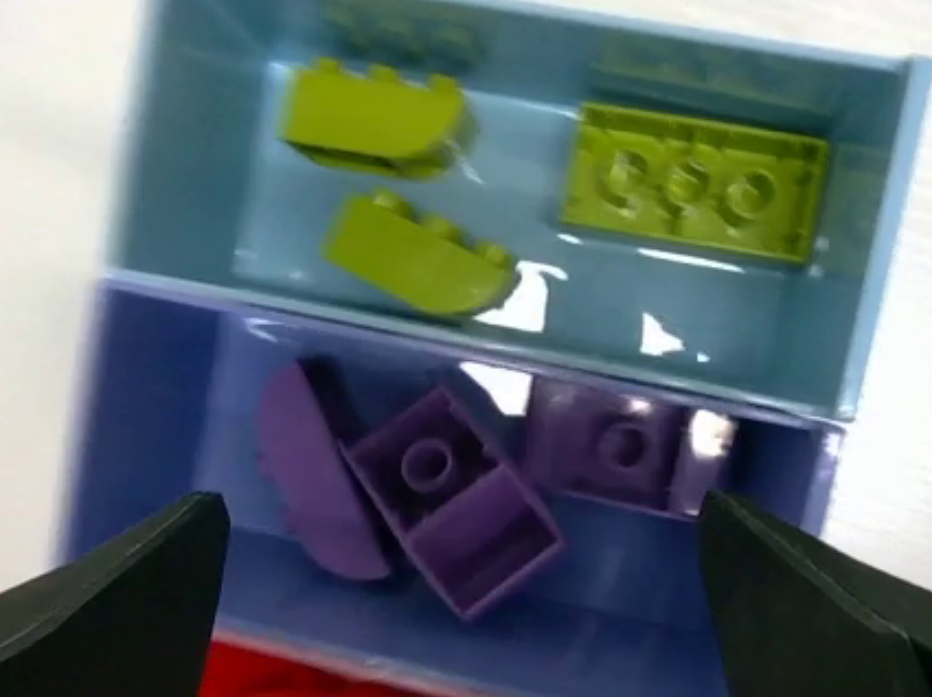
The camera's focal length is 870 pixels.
Question: What's the overall length of the yellow-green lego located at (x=419, y=257)?
(A) 1.9 inches (B) 2.9 inches (C) 1.2 inches (D) 0.7 inches
Answer: (A)

Question: Whats the length of the purple lego located at (x=472, y=524)
(A) 2.1 inches (B) 1.1 inches
Answer: (A)

Question: Give me the width of the purple lego located at (x=472, y=524), please.
(A) 0.7 inches (B) 1.4 inches
Answer: (B)

